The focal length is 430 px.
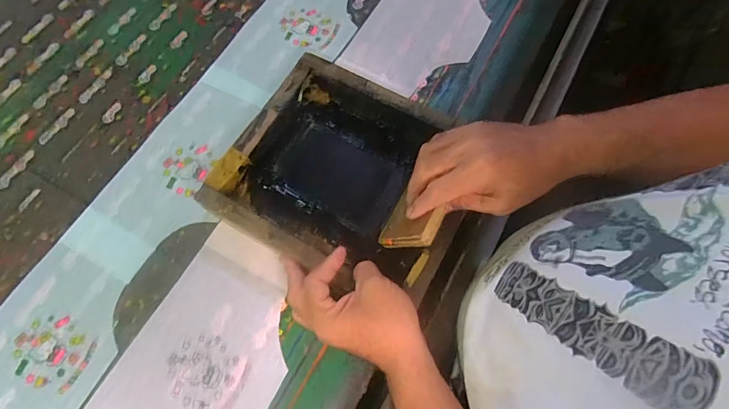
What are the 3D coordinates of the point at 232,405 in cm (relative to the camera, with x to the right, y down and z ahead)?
(-14.0, 21.4, 45.0)

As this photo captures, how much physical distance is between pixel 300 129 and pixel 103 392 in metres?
0.382

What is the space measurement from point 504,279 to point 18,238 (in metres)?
0.582

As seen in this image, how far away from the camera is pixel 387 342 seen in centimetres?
39.5

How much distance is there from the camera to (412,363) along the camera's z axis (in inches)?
15.34

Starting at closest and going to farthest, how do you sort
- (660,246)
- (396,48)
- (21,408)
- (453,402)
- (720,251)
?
(720,251) < (660,246) < (453,402) < (21,408) < (396,48)

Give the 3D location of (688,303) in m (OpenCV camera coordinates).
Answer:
(0.187, 0.057, 0.250)

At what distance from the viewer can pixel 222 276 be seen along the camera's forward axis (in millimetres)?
504

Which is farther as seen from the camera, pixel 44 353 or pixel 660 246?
pixel 44 353

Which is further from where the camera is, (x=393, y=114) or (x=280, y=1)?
(x=280, y=1)

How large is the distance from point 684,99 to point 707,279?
237 mm

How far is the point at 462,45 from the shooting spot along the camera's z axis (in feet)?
2.097

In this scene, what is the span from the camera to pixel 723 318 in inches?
9.02

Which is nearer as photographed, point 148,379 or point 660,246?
point 660,246

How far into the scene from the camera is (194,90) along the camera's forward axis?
603 millimetres

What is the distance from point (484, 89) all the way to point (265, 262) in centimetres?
40.1

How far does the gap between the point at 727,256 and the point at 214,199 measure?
0.453 m

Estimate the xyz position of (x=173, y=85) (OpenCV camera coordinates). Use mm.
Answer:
(-277, -172, 609)

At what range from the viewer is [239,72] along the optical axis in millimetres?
616

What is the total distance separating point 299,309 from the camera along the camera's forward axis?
0.440m

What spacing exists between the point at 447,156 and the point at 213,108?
35.3cm

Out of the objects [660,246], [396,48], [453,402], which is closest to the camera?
[660,246]

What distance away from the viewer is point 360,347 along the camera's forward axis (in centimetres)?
39.7
